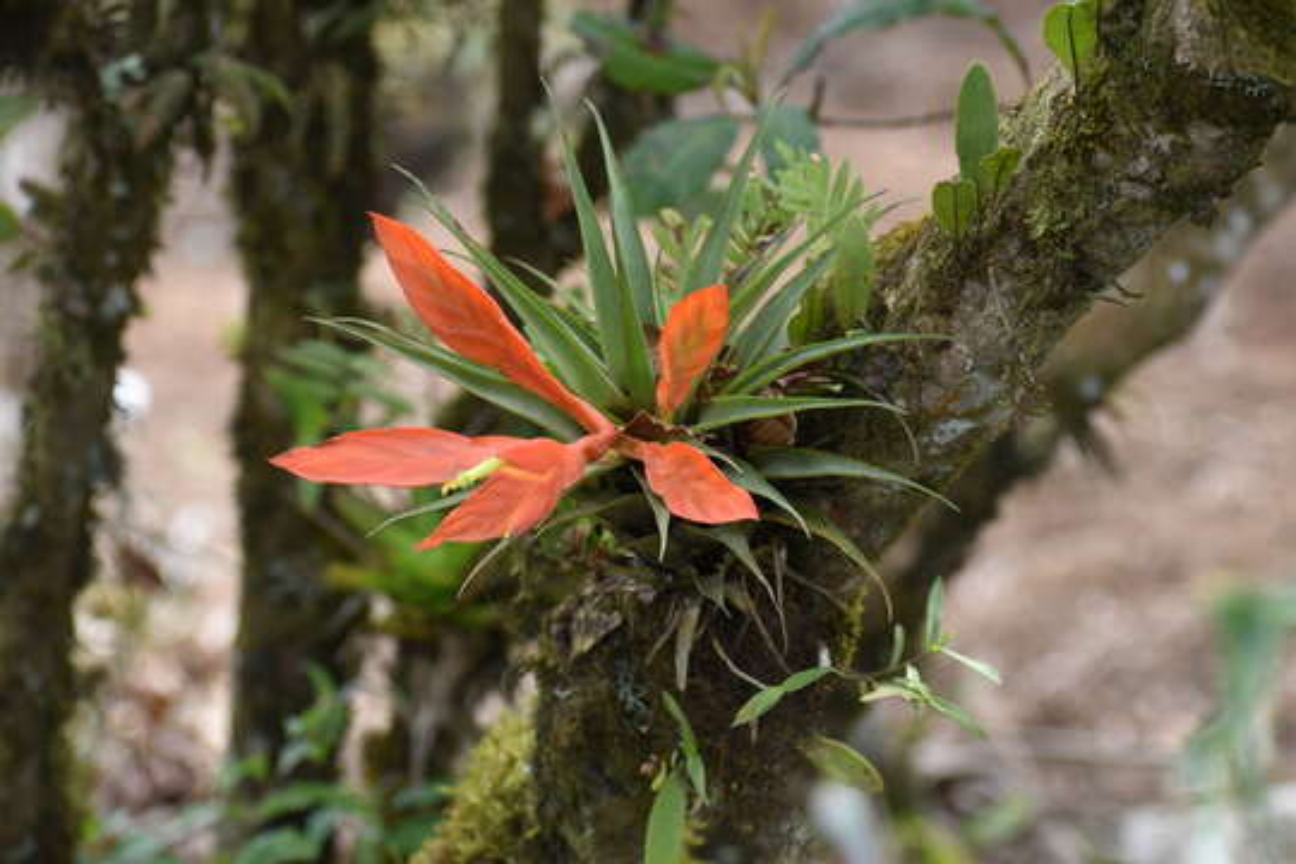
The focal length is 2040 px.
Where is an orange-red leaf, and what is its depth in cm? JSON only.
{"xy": [392, 457], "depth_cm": 102.5}
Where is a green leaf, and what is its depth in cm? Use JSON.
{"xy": [610, 296], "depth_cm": 107.2}
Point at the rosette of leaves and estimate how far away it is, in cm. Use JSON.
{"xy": [610, 375], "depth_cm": 108.5}
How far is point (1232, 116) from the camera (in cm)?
99.8
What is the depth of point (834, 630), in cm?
116.2
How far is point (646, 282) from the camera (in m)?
1.115
